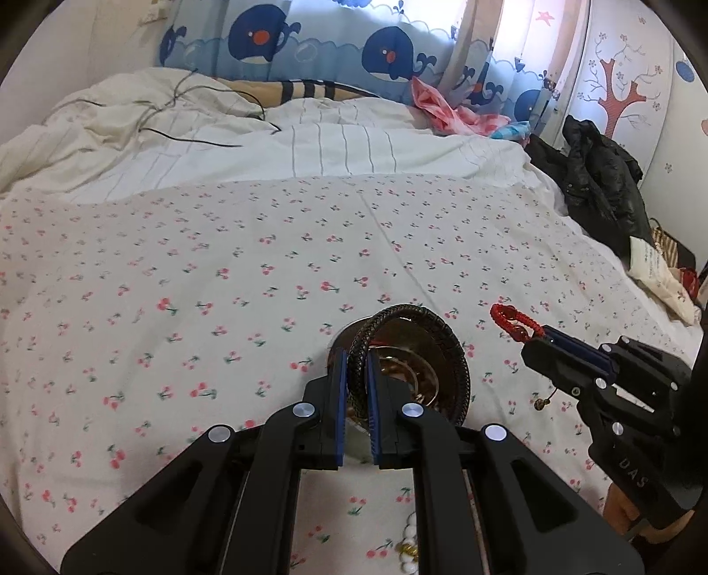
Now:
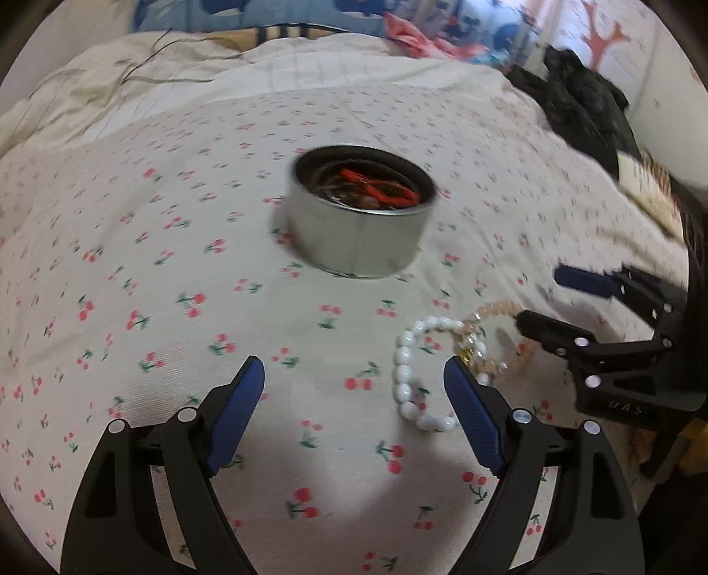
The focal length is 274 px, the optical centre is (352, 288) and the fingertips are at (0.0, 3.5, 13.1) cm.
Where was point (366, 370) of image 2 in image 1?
[383, 545]
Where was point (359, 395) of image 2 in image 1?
[376, 560]
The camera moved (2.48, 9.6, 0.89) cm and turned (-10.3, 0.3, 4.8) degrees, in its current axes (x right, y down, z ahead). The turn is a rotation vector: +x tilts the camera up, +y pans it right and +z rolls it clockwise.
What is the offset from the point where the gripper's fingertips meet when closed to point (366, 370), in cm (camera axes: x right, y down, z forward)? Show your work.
Same point in image 1: (383, 545)
Lens distortion: too large to triangulate
Depth by eye ≈ 13.3 cm
Right of the camera = (x − centre x) × depth ÷ focal length = (366 − 352) × 13.3 ÷ 274 = 0.7 cm
Down from the camera = (y − centre y) × depth ÷ focal length = (370 − 288) × 13.3 ÷ 274 = 4.0 cm
Offset = (right, down, depth) − fingertips = (0.7, 4.0, 13.3) − (0.0, 3.5, 13.1) = (0.7, 0.5, 0.2) cm
Between the fingers? yes
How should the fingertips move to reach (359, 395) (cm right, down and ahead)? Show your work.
Same point in image 1: (376, 560)
Lens distortion: too large to triangulate
Depth by eye ≈ 12.5 cm
Right of the camera ≈ 0.3 cm
Down from the camera ≈ 5.2 cm
Offset = (right, down, depth) − fingertips = (0.3, 5.2, 12.5) − (0.0, 3.5, 13.1) = (0.3, 1.7, -0.6) cm
Between the fingers? maybe
